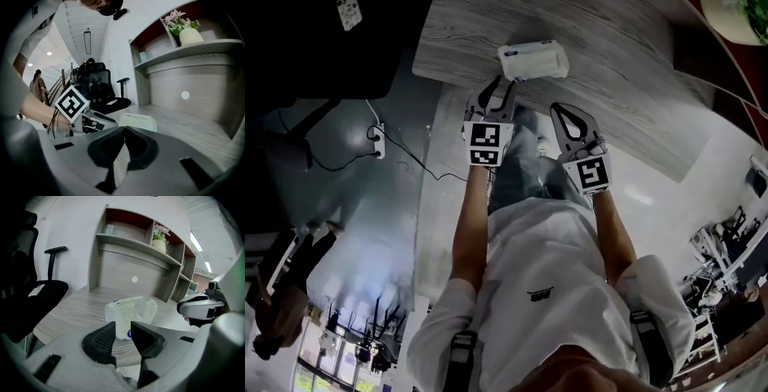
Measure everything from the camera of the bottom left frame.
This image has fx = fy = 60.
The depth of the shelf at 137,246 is 11.1 inches.
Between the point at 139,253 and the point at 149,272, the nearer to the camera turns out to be the point at 139,253.
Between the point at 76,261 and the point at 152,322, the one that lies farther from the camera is the point at 76,261.
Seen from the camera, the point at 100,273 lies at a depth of 16.3 inches.
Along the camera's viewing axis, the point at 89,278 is 11.8 inches out.
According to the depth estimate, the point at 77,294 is 10.7 inches from the camera.
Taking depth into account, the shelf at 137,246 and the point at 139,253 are 3.3 inches apart.
